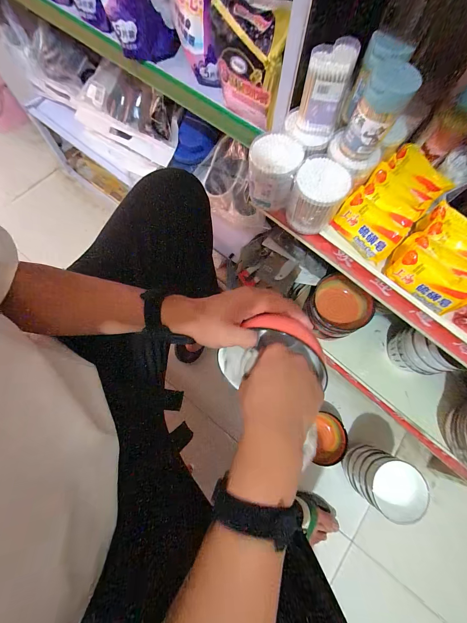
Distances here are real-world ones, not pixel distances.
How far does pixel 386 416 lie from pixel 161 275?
803 millimetres

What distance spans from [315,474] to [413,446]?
32.8 cm

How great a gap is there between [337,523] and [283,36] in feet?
3.309

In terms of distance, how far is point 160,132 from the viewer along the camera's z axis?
2.193 ft

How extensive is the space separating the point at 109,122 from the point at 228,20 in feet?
1.576

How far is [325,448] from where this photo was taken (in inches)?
27.80

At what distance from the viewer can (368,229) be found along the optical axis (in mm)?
368

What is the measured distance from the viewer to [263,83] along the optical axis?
14.57 inches

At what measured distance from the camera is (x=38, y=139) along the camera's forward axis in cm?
114.7

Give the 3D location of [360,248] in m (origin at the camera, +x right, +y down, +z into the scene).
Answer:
(0.192, -0.095, 0.384)

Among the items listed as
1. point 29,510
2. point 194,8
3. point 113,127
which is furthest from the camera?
point 113,127

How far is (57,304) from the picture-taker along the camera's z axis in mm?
301

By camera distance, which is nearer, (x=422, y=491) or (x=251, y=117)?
(x=251, y=117)

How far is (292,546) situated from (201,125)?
941 mm

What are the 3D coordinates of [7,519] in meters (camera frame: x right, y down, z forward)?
(-0.186, 0.172, 0.210)

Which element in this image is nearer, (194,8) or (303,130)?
(303,130)

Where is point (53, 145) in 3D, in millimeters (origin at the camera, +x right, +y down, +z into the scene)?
(-712, -656, 1007)

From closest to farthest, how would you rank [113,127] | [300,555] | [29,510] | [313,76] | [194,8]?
1. [29,510]
2. [313,76]
3. [194,8]
4. [300,555]
5. [113,127]

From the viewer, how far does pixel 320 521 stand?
0.666 meters

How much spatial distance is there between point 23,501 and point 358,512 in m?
0.796

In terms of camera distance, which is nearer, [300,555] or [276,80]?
[276,80]

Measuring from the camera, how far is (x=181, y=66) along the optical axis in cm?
48.5

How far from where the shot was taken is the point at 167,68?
508 millimetres
